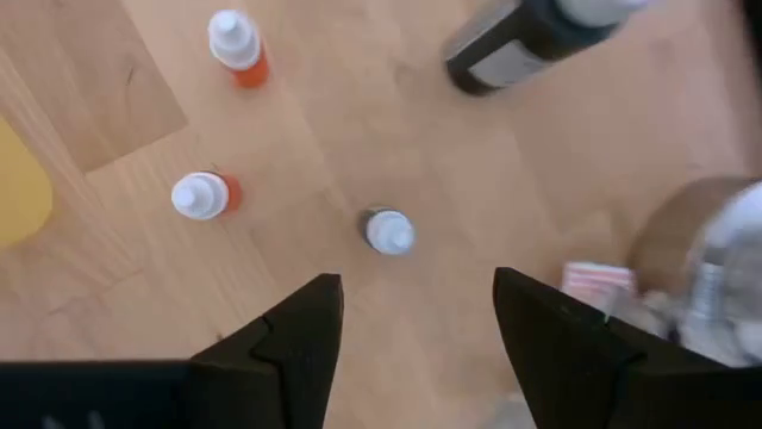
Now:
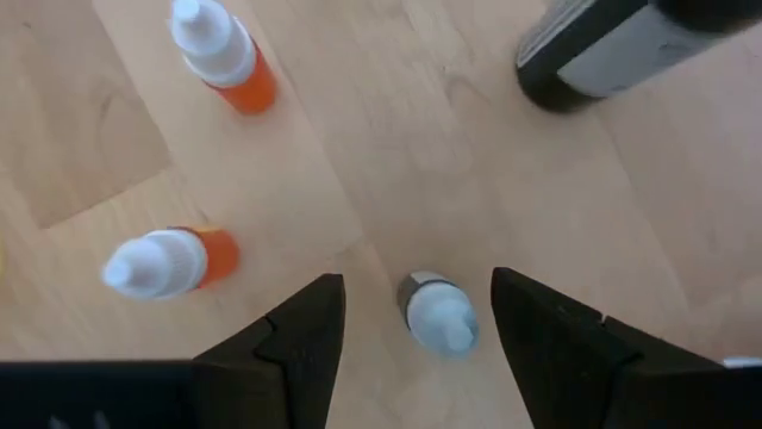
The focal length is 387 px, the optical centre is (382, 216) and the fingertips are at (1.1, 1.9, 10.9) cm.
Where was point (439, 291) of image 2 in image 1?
[387, 215]
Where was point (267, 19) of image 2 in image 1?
[258, 12]
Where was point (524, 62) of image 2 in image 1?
[449, 58]
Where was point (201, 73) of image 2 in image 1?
[226, 61]
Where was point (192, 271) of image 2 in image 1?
[221, 202]
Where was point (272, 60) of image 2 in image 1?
[263, 45]
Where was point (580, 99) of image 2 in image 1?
[485, 88]
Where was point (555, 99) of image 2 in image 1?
[470, 86]
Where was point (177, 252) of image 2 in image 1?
[216, 188]
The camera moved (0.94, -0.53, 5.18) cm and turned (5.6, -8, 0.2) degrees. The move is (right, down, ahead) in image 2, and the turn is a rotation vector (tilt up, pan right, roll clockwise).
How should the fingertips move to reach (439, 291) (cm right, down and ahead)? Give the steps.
Same point in image 1: (387, 215)
Lens distortion: small
Without the rotation = (387, 215) rotated by (-5.6, 8, -0.2) degrees = (442, 253)
Shift in y = 253 - 291 = -38 px
Pixels from centre = 253 - 216 = 37 px
Depth = (focal length · move down - pixels from centre · move ahead) / shift = (387 · (-0.53) - 37 · 5.18) / (-38) = (-205.11 - 191.66) / (-38) = -396.77 / (-38) = 10.4 cm
Right of the camera = (x - centre x) · depth / focal length = (439 - 382) · 10.4 / 387 = 1.5 cm
Down from the camera = (y - centre y) · depth / focal length = (291 - 216) · 10.4 / 387 = 2.0 cm
From the fingertips = (right, down, depth) - fingertips = (1.5, 2.0, 10.4) - (1.1, 1.9, 10.9) = (0.4, 0.1, -0.5) cm
Would closing now pinch that exact spot? yes
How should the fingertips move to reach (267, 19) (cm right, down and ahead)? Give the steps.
Same point in image 1: (258, 12)
Lens distortion: small
Without the rotation = (258, 12) rotated by (-5.6, 8, -0.2) degrees = (319, 64)
Shift in x = 319 - 267 = 52 px
Pixels from centre = 319 - 382 = -63 px
Depth = (focal length · move right - pixels from centre · move ahead) / shift = (387 · 0.94 - (-63) · 5.18) / 52 = (363.78 - (-326.34)) / 52 = 690.12 / 52 = 13.3 cm
Right of the camera = (x - centre x) · depth / focal length = (267 - 382) · 13.3 / 387 = -4.0 cm
Down from the camera = (y - centre y) · depth / focal length = (19 - 216) · 13.3 / 387 = -6.8 cm
From the fingertips = (right, down, depth) - fingertips = (-4.0, -6.8, 13.3) - (1.1, 1.9, 10.9) = (-5.1, -8.7, 2.4) cm
Would closing now pinch that exact spot? no
